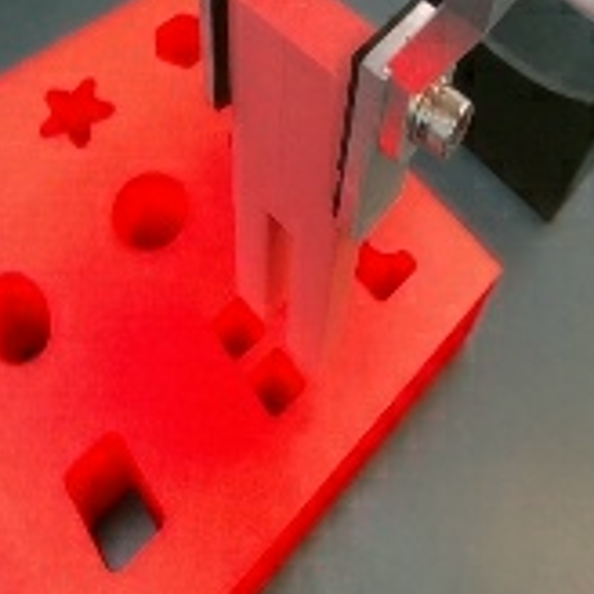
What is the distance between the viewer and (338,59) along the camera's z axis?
11.9cm

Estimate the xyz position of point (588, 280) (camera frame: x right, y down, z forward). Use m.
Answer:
(0.166, -0.007, 0.334)

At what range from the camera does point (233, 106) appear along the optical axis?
0.483ft

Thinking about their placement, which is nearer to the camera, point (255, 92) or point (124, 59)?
point (255, 92)

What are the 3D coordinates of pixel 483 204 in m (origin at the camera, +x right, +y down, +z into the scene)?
(0.113, -0.043, 0.351)

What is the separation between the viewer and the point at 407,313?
0.830 ft

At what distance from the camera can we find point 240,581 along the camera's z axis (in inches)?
8.03

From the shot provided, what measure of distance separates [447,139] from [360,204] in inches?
1.01

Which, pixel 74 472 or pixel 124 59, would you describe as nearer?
pixel 74 472

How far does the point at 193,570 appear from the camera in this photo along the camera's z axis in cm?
20.0

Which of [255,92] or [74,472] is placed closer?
[255,92]

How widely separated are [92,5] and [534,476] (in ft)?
1.181

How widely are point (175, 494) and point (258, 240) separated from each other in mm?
84

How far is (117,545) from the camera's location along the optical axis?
9.69 inches

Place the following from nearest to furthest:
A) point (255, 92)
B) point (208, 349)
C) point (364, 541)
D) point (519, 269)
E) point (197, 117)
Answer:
1. point (255, 92)
2. point (208, 349)
3. point (364, 541)
4. point (197, 117)
5. point (519, 269)

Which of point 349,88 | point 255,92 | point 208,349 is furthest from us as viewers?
point 208,349

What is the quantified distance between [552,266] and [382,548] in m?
0.165

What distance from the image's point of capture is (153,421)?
0.220 m

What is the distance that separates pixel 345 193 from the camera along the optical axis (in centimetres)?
12.7

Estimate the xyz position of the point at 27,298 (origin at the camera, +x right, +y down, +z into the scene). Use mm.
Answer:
(-123, 1, 251)

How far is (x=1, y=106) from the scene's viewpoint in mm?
280

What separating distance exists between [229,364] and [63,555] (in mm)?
81
